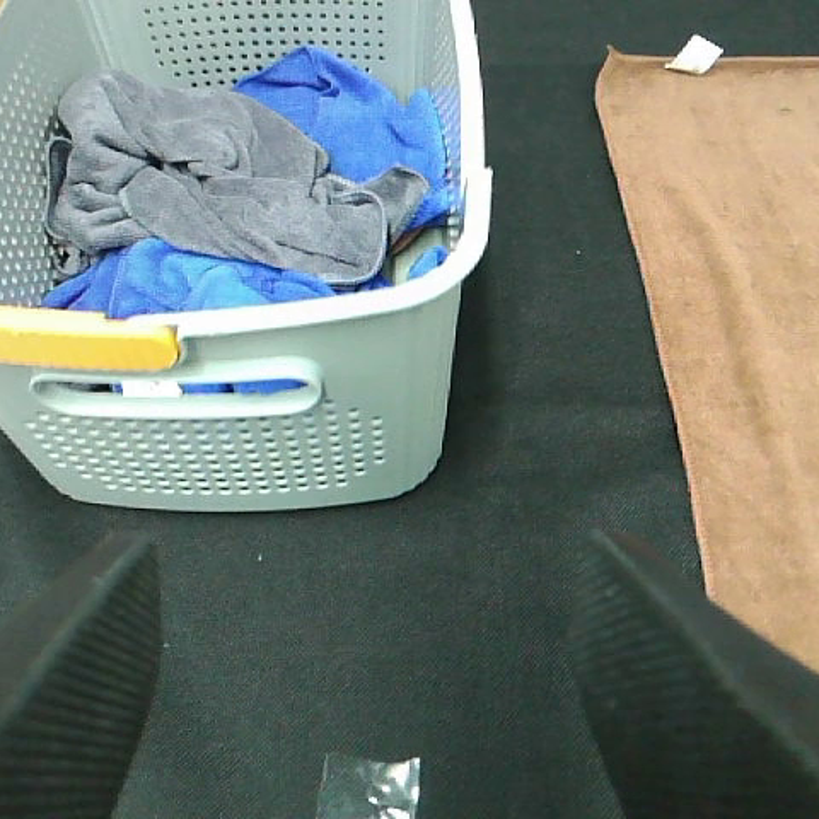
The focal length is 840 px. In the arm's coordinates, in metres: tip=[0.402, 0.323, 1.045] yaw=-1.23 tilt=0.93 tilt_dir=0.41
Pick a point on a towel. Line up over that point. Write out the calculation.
Towel: at (200, 169)
Where the gripper would land: (408, 809)
Offset right in the image ≈ -0.120 m
Offset up in the image ≈ 0.346 m
Image right, in the arm's axes = (cos(yaw), sin(yaw)) = (cos(-1.23), sin(-1.23)) = (0.334, -0.942)
Image up, in the arm's axes = (-sin(yaw), cos(yaw)) = (0.942, 0.334)
Move = offset right * image right + offset up * image up = -0.120 * (0.334, -0.942) + 0.346 * (0.942, 0.334) = (0.286, 0.229) m
Target = tip + move = (0.402, 0.323) + (0.286, 0.229) = (0.688, 0.552) m
Length of the move = sqrt(0.286^2 + 0.229^2) = 0.366 m
Lined up already (within 0.02 m)? 0.366 >= 0.02, so no
